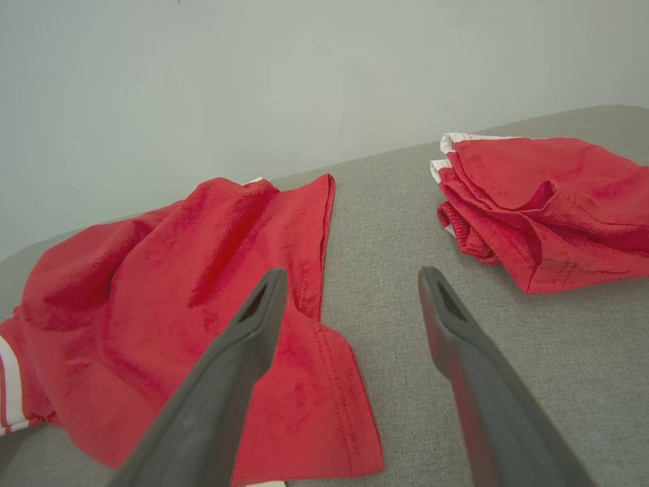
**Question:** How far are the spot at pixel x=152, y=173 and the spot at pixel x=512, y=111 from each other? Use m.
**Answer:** 0.688m.

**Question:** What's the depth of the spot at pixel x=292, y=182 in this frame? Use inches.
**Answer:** 17.6in.

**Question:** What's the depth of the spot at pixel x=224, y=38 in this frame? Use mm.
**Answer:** 525mm.

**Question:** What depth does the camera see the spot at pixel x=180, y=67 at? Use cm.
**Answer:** 55.8cm.

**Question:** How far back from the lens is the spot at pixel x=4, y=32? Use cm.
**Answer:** 54.6cm.

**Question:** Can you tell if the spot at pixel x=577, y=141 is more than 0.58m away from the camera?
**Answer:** No.

